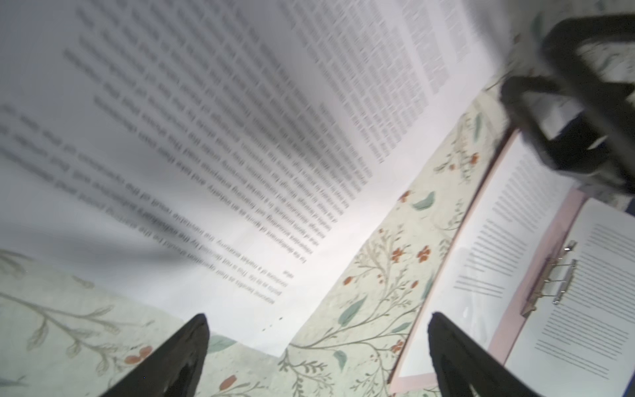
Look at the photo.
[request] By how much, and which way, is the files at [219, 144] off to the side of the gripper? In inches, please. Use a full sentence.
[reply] The TCP must translate sideways to align with the files at [219, 144], by 1.8 in to the left.
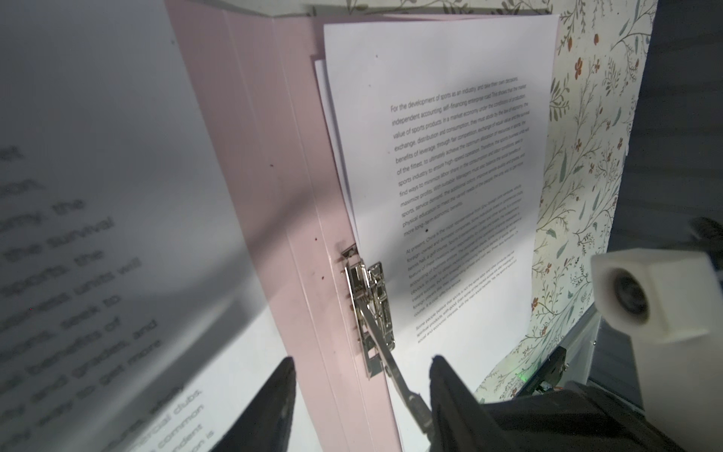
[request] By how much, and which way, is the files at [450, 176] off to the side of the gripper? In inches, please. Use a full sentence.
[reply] The TCP must translate sideways to align with the files at [450, 176], by 2.5 in to the right.
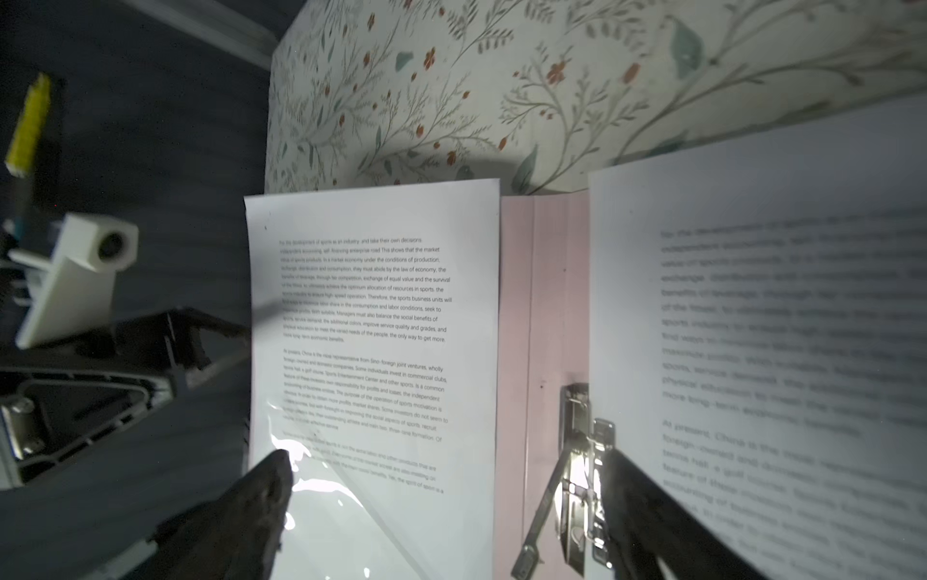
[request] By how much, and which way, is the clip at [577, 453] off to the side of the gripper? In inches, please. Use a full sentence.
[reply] The TCP must translate sideways to align with the clip at [577, 453], by 2.9 in to the right.
